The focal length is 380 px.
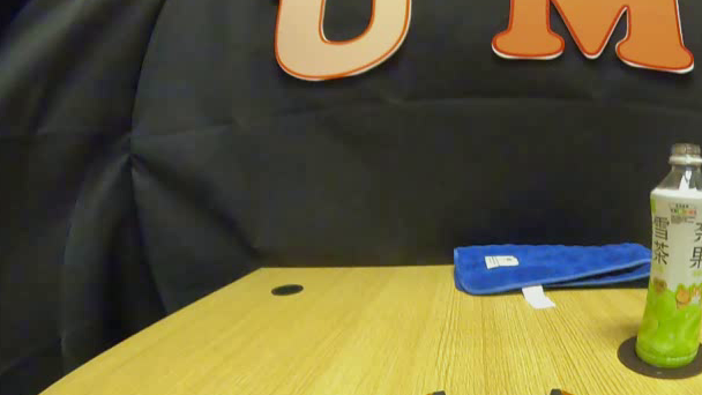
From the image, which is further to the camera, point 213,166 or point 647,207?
point 213,166

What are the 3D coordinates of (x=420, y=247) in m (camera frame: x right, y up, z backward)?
(0.122, -0.100, -0.634)

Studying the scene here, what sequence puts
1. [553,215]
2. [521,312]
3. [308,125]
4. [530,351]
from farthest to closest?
1. [308,125]
2. [553,215]
3. [521,312]
4. [530,351]

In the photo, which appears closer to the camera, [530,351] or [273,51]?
[530,351]

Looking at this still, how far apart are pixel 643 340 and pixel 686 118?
44.4 cm

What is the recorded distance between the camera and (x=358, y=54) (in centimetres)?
58.3

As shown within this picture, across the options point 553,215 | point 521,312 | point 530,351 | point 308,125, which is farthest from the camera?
point 308,125

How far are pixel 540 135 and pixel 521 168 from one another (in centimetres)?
6.8

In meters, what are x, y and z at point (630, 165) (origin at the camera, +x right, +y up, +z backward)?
(0.431, 0.073, -0.459)

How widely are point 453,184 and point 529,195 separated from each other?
12.7cm

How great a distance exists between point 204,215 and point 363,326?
447 millimetres

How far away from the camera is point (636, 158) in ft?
1.483

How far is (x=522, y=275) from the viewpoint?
1.586ft

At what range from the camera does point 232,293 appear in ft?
1.996

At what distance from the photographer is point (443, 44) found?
53.6 cm

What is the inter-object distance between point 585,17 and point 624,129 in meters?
0.224

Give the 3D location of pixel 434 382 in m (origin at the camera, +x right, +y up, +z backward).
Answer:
(0.062, -0.182, -0.278)

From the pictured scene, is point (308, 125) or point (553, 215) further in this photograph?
point (308, 125)

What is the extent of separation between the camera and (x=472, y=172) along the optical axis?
57.0 centimetres

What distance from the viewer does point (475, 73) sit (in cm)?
53.1

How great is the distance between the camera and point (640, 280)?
0.391 meters

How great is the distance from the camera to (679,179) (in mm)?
189

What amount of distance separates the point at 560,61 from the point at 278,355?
1.966 feet
